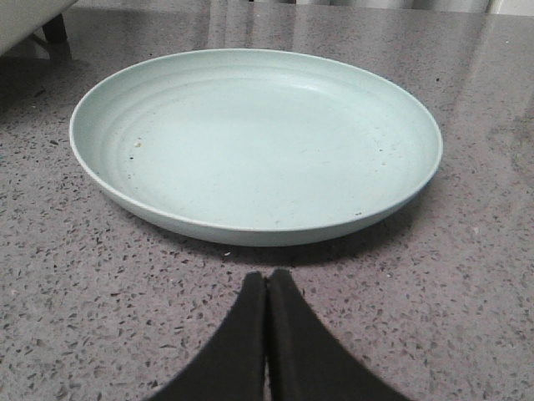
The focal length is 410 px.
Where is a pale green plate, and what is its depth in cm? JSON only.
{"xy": [255, 141], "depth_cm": 25.5}
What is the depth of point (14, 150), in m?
0.238
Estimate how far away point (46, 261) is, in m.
0.174
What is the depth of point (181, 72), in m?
0.296
